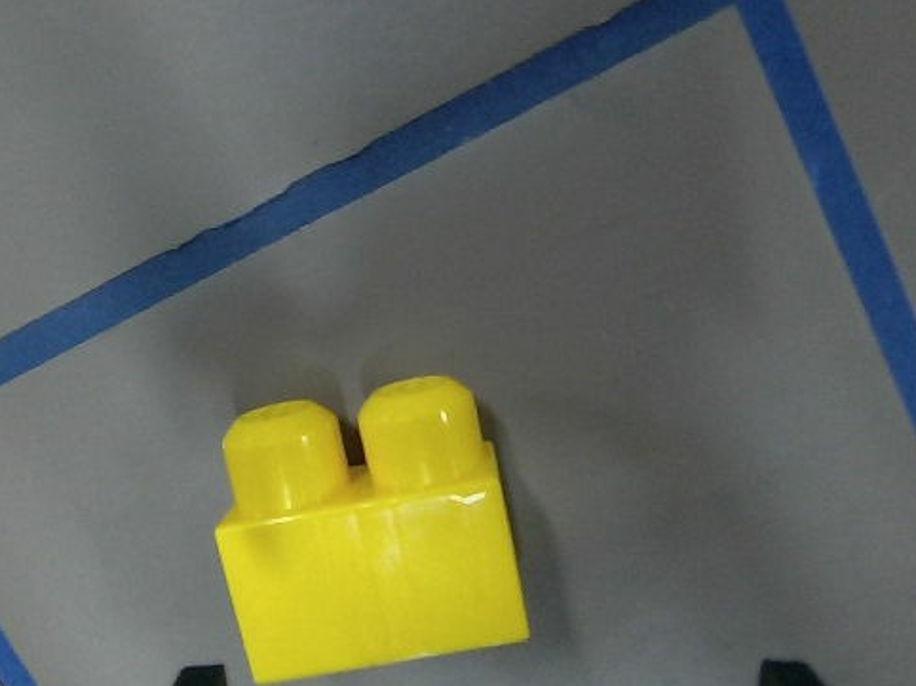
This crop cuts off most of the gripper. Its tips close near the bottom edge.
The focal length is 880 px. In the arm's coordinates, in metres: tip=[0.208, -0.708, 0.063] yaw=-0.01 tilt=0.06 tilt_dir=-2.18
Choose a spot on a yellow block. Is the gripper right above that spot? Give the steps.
Yellow block: at (371, 565)
Going straight down, the gripper lands at: (492, 615)
Error right in the image ≈ -0.025 m
Error up in the image ≈ 0.011 m
Image right, in the arm's axes = (cos(yaw), sin(yaw)) = (cos(-0.01), sin(-0.01)) = (1.000, -0.010)
Image up, in the arm's axes = (-sin(yaw), cos(yaw)) = (0.010, 1.000)
Move = error right × image right + error up × image up = -0.025 × (1.000, -0.010) + 0.011 × (0.010, 1.000) = (-0.025, 0.011) m
Goal = tip + move = (0.208, -0.708) + (-0.025, 0.011) = (0.183, -0.697) m
Distance to move = √((-0.025)² + 0.011²) = 0.027 m
Lined up (within 0.02 m)? 0.027 ≥ 0.02, so no
